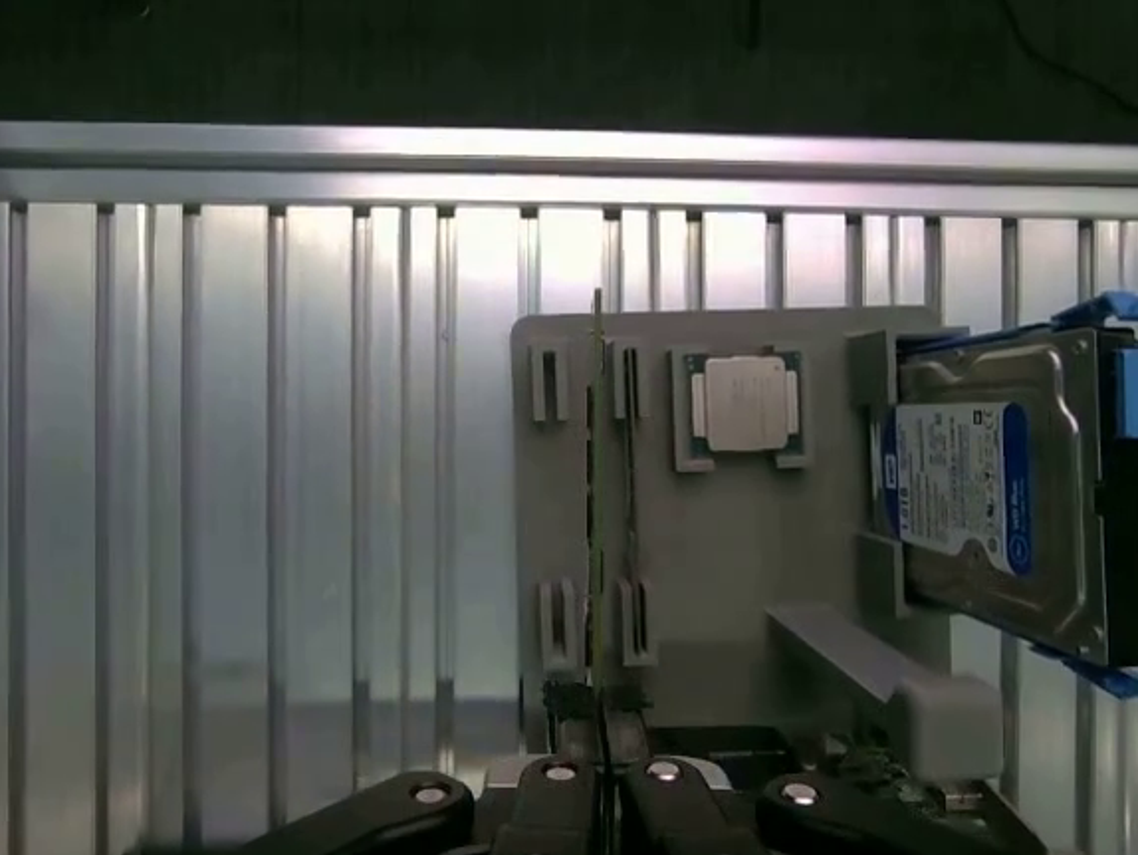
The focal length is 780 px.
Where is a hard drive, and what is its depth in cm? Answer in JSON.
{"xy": [1024, 477], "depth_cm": 25.6}
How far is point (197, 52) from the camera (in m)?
1.192
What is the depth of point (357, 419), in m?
0.369
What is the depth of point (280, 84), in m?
1.198
